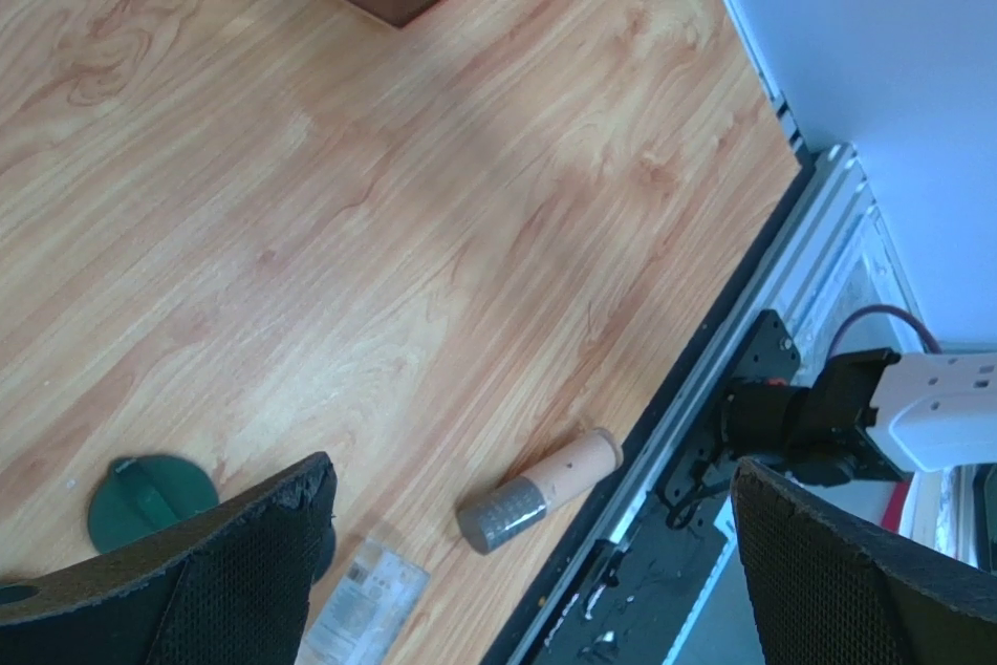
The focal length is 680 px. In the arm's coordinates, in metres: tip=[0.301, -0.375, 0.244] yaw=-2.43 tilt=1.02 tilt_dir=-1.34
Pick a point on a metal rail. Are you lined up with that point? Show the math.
Metal rail: pixel (708, 377)
Where the gripper would land if it went straight down: (246, 413)
Offset right in the picture ~ 0.350 m
Offset up in the picture ~ 0.019 m
Picture right, in the arm's axes = (cos(yaw), sin(yaw)) = (cos(-2.43), sin(-2.43)) = (-0.757, -0.653)
Picture up, in the arm's axes = (-sin(yaw), cos(yaw)) = (0.653, -0.757)
Move = offset right * picture right + offset up * picture up = 0.350 * (-0.757, -0.653) + 0.019 * (0.653, -0.757) = (-0.253, -0.243) m
New position = tip + move = (0.301, -0.375) + (-0.253, -0.243) = (0.048, -0.618) m
Distance to move = sqrt((-0.253)**2 + (-0.243)**2) = 0.351 m
Lined up (within 0.02 m)? 0.351 >= 0.02, so no
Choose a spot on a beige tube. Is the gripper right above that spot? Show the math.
Beige tube: pixel (542, 491)
Where the gripper would land if it went straight down: (246, 413)
Offset right in the picture ~ 0.168 m
Offset up in the picture ~ -0.051 m
Picture right, in the arm's axes = (cos(yaw), sin(yaw)) = (cos(-2.43), sin(-2.43)) = (-0.757, -0.653)
Picture up, in the arm's axes = (-sin(yaw), cos(yaw)) = (0.653, -0.757)
Move = offset right * picture right + offset up * picture up = 0.168 * (-0.757, -0.653) + (-0.051) * (0.653, -0.757) = (-0.160, -0.071) m
New position = tip + move = (0.301, -0.375) + (-0.160, -0.071) = (0.141, -0.446) m
Distance to move = sqrt((-0.160)**2 + (-0.071)**2) = 0.175 m
Lined up (within 0.02 m)? 0.175 >= 0.02, so no
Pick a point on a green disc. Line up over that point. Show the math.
Green disc: pixel (149, 496)
Where the gripper would land if it went straight down: (246, 413)
Offset right in the picture ~ -0.043 m
Offset up in the picture ~ -0.035 m
Picture right, in the arm's axes = (cos(yaw), sin(yaw)) = (cos(-2.43), sin(-2.43)) = (-0.757, -0.653)
Picture up, in the arm's axes = (-sin(yaw), cos(yaw)) = (0.653, -0.757)
Move = offset right * picture right + offset up * picture up = -0.043 * (-0.757, -0.653) + (-0.035) * (0.653, -0.757) = (0.010, 0.055) m
New position = tip + move = (0.301, -0.375) + (0.010, 0.055) = (0.311, -0.320) m
Distance to move = sqrt(0.010**2 + 0.055**2) = 0.056 m
Lined up already (within 0.02 m)? 0.056 >= 0.02, so no
